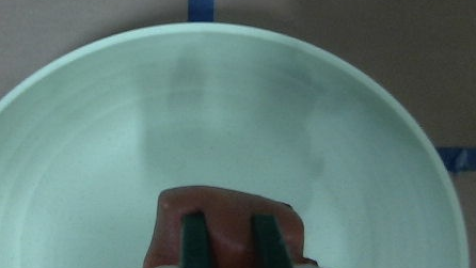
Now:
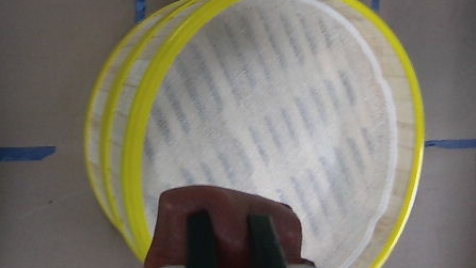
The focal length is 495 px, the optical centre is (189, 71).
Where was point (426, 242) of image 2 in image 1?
out of view
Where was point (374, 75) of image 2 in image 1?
out of view
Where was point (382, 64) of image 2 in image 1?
out of view
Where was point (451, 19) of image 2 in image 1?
out of view
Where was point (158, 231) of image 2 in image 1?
on the gripper
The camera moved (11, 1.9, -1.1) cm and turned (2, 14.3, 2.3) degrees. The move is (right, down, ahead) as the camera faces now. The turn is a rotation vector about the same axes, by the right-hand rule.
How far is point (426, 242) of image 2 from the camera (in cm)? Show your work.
In image 1: out of view, so can't triangulate
Estimated depth ≈ 52.7 cm
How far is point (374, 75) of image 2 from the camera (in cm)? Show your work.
In image 1: out of view, so can't triangulate
Estimated depth ≈ 36.9 cm
